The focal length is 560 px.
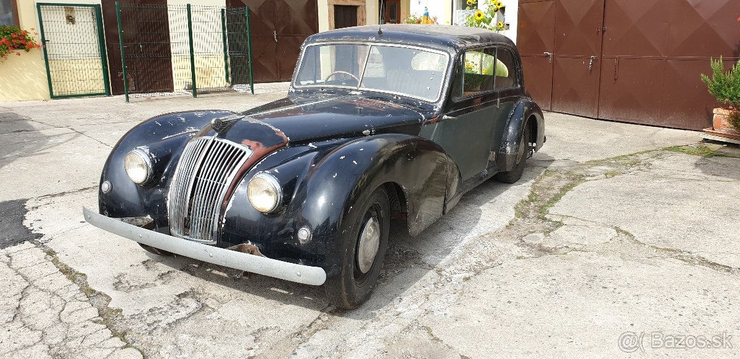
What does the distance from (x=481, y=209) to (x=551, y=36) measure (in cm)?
652

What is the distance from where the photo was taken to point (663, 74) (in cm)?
880

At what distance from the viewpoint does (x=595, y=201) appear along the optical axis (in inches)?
206

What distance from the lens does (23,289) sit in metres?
3.41

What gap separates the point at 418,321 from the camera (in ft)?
10.2

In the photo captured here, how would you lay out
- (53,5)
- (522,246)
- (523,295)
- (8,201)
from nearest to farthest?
(523,295)
(522,246)
(8,201)
(53,5)

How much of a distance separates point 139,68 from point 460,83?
34.3ft

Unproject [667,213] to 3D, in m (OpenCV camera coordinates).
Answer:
(2.55, 0.29, 4.83)

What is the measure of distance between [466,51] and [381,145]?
1.78 meters

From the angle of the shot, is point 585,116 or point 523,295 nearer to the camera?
point 523,295

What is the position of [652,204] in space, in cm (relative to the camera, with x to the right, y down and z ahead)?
(254, 23, 507)

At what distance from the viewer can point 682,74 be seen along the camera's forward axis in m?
8.59

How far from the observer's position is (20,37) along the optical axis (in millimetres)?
11203

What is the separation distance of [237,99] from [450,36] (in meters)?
8.24

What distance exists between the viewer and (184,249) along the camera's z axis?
298 cm

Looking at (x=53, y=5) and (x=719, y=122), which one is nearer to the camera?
(x=719, y=122)

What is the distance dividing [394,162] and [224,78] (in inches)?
463

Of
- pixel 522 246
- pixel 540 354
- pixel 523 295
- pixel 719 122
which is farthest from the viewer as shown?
pixel 719 122

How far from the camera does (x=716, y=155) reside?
7004 mm

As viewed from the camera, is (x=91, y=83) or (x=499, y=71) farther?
(x=91, y=83)

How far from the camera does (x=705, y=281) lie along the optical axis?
3.54 meters

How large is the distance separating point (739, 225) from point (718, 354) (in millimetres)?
2215

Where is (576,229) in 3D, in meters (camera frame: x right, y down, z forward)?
(1.64, 0.40, 4.49)
